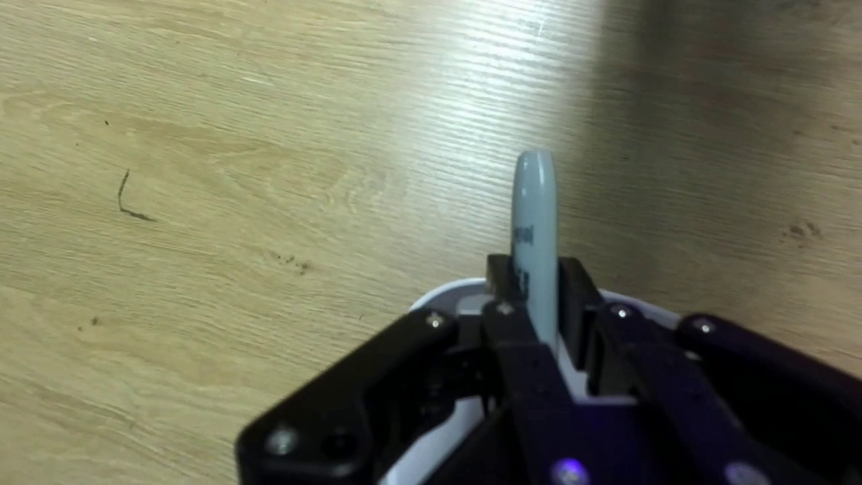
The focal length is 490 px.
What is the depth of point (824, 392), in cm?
9.7
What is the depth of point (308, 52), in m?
0.330
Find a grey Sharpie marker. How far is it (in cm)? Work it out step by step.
Position in the image: (534, 189)
Opposite edges: (511, 253), (556, 252)
Span in pixels = sqrt((556 - 511)^2 + (253 - 252)^2) = 45 px
Actual span ≈ 1.4 cm
Distance from the camera = focal length * actual span / span in pixels = 490 * 1.4 / 45 = 15.2 cm
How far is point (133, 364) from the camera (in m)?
0.308
